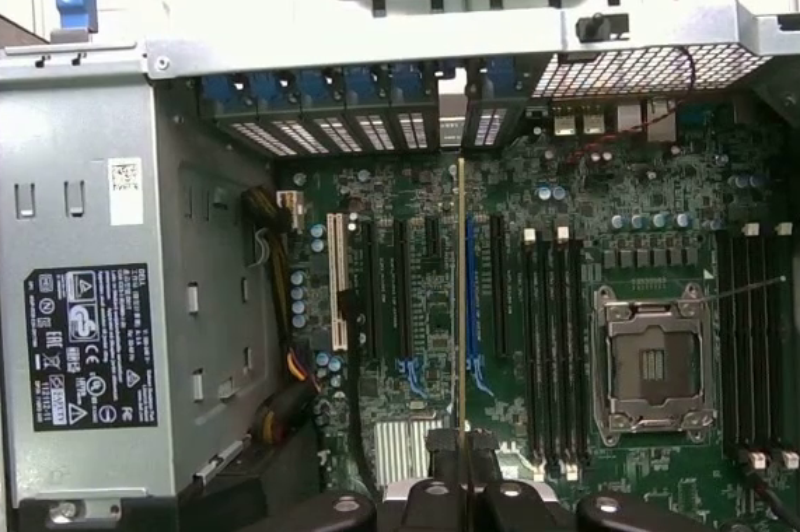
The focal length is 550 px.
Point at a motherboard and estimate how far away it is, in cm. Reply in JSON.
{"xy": [621, 310], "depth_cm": 35.2}
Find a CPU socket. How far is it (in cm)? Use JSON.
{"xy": [652, 347], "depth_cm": 35.2}
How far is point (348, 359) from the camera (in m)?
0.35
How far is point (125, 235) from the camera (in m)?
0.22
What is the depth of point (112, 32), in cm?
22.9
